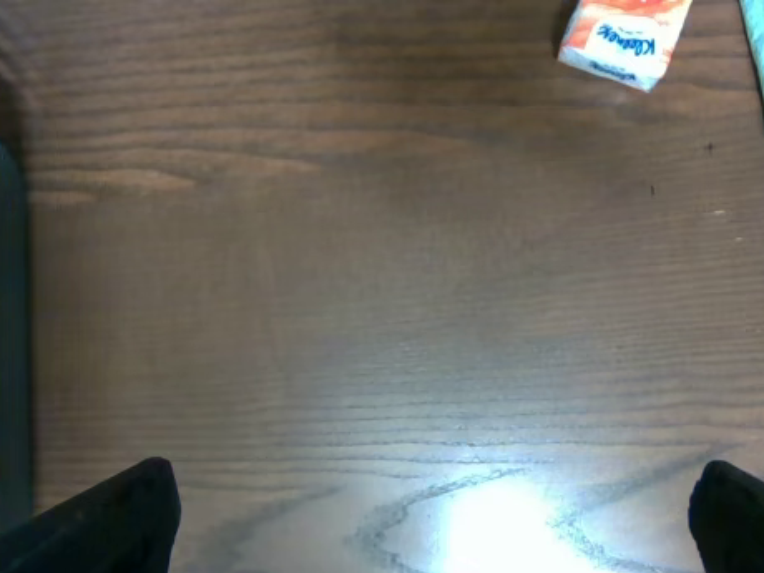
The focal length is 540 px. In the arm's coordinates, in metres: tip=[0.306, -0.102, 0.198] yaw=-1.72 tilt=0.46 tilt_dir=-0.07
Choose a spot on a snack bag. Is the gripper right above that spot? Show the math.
Snack bag: at (620, 39)
Where the gripper would land: (443, 361)
Offset right in the picture ≈ 0.086 m
Offset up in the picture ≈ 0.166 m
Picture right, in the arm's axes = (cos(yaw), sin(yaw)) = (cos(-1.72), sin(-1.72)) = (-0.149, -0.989)
Picture up, in the arm's axes = (-sin(yaw), cos(yaw)) = (0.989, -0.149)
Move = offset right · picture right + offset up · picture up = 0.086 · (-0.149, -0.989) + 0.166 · (0.989, -0.149) = (0.151, -0.110) m
Goal = tip + move = (0.306, -0.102) + (0.151, -0.110) = (0.457, -0.212) m
Distance to move = √(0.151² + (-0.110)²) = 0.187 m
Lined up (within 0.02 m)? 0.187 ≥ 0.02, so no
